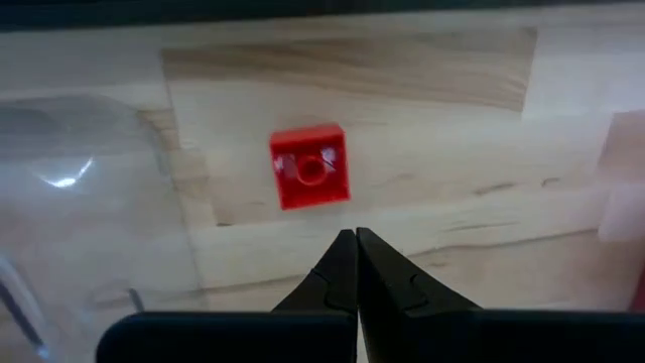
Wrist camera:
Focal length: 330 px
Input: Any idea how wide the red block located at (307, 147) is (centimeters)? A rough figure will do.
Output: I'd estimate 3 centimeters.
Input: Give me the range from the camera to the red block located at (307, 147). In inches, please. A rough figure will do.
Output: I'd say 5 inches.
